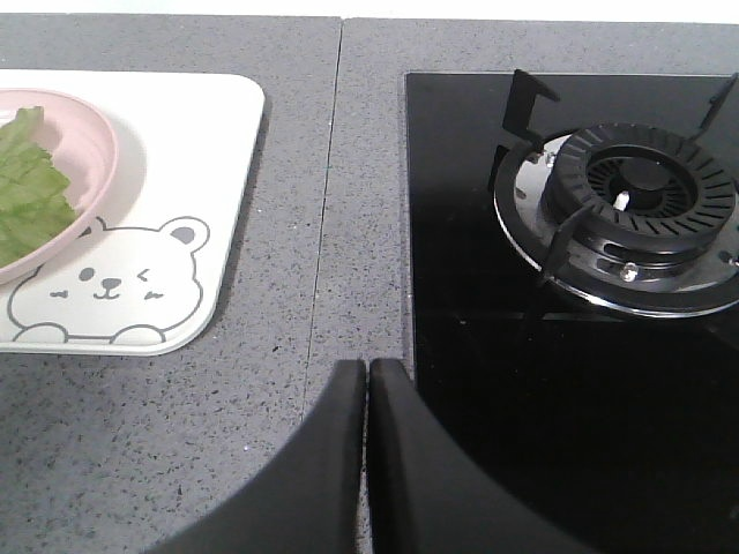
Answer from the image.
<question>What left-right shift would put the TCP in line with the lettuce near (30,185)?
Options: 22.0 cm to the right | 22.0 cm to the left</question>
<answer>22.0 cm to the left</answer>
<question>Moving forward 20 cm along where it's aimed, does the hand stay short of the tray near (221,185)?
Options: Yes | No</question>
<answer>Yes</answer>
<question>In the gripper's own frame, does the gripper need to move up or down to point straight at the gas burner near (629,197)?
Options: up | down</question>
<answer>down</answer>
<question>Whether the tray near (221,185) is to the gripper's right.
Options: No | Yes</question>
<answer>No</answer>
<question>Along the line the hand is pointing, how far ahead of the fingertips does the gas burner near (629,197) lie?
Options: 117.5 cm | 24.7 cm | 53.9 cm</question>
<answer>24.7 cm</answer>
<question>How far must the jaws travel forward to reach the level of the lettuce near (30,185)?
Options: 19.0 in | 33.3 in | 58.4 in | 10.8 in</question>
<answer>10.8 in</answer>
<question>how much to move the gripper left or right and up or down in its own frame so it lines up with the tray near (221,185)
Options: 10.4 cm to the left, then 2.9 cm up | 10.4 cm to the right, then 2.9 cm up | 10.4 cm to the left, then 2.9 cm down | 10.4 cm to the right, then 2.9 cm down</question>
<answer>10.4 cm to the left, then 2.9 cm down</answer>
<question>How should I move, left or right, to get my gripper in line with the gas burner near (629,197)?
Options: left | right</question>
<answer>right</answer>
